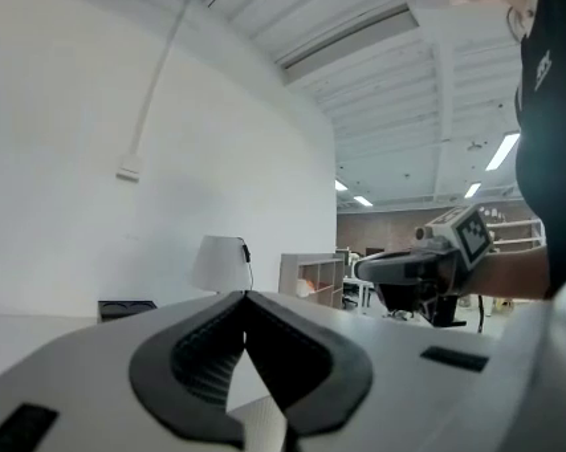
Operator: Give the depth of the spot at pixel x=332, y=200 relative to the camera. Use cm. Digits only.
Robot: 214.2
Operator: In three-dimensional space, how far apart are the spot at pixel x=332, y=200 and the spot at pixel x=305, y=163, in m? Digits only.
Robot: 0.616
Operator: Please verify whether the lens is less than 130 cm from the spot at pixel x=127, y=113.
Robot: Yes
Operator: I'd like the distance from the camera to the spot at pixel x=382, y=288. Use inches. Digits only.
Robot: 11.5
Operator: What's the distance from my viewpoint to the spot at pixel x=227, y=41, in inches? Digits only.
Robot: 38.0
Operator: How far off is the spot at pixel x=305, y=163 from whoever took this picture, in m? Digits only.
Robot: 1.694
